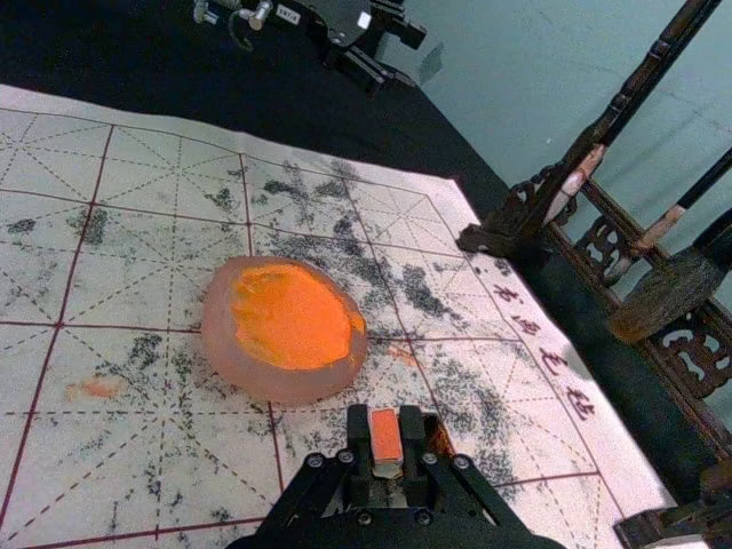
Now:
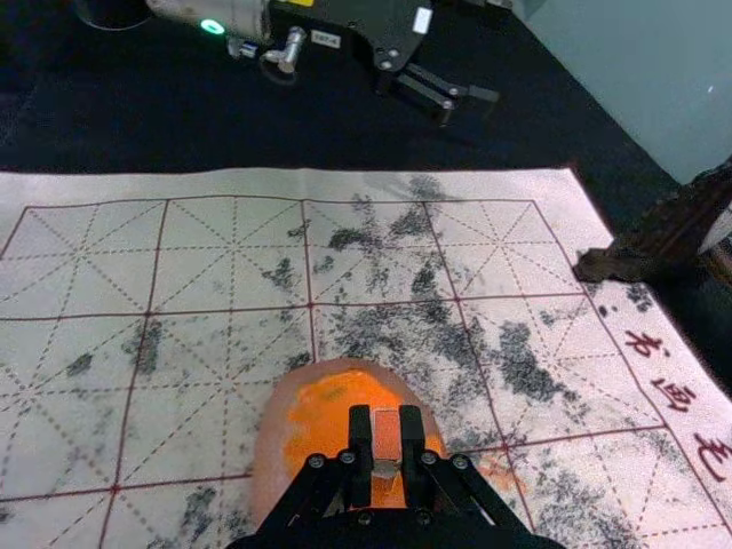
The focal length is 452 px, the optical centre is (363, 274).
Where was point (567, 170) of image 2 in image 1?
[452, 181]
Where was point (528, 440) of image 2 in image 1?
[425, 337]
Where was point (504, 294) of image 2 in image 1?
[406, 247]
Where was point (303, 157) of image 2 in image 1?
[240, 125]
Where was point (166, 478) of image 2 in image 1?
[113, 322]
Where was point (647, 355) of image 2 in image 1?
[508, 300]
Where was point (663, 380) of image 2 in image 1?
[519, 316]
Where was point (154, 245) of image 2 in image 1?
[100, 154]
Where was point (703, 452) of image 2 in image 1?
[545, 358]
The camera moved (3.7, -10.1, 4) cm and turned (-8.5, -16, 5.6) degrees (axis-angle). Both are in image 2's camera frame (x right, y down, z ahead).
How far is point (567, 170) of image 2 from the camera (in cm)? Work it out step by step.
Same point in image 1: (452, 181)
Lens distortion: small
Without the rotation = (452, 181) rotated by (8.5, 16, -5.6) degrees = (588, 78)
Parallax in y = 78 - 170 = -92 px
Pixels from centre = 78 - 274 = -196 px
Depth = (focal length * move down - pixels from centre * move ahead) / parallax = (452 * (-10.1) - (-196) * 4) / (-92) = (-4565.2 - (-784)) / (-92) = -3781.2 / (-92) = 41.1 cm
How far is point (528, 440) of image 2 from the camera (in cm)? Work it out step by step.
Same point in image 1: (425, 337)
Lens distortion: small
Without the rotation = (425, 337) rotated by (8.5, 16, -5.6) degrees = (564, 258)
Parallax in y = 258 - 440 = -182 px
Pixels from centre = 258 - 274 = -16 px
Depth = (focal length * move down - pixels from centre * move ahead) / parallax = (452 * (-10.1) - (-16) * 4) / (-182) = (-4565.2 - (-64)) / (-182) = -4501.2 / (-182) = 24.7 cm
